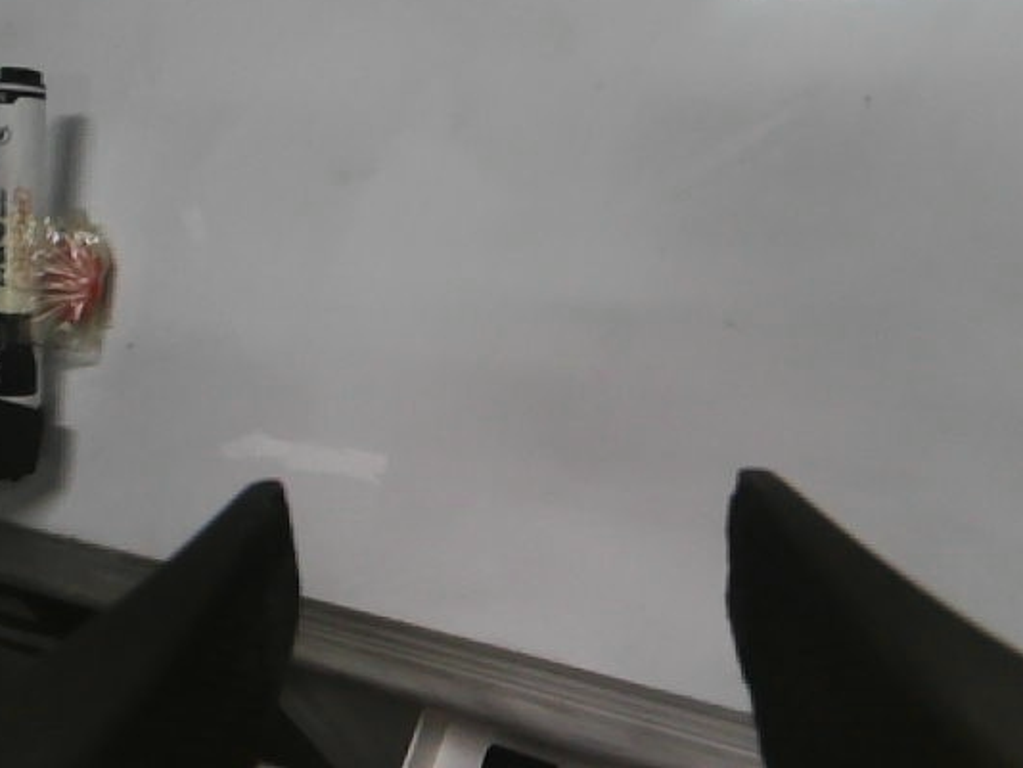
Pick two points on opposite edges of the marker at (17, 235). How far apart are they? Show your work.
Real size ≈ 10.9 cm
Opposite edges: (15, 397), (20, 67)
Apparent size = sqrt((20 - 15)^2 + (397 - 67)^2) = 330 px
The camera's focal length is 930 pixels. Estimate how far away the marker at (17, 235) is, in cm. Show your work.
Depth = focal length * real size / apparent size = 930 * 10.9 / 330 = 30.7 cm
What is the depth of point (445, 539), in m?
0.27
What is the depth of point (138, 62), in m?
0.32
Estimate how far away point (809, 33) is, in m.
0.24
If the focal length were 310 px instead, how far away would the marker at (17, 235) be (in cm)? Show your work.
Depth = focal length * real size / apparent size = 310 * 10.9 / 330 = 10.2 cm
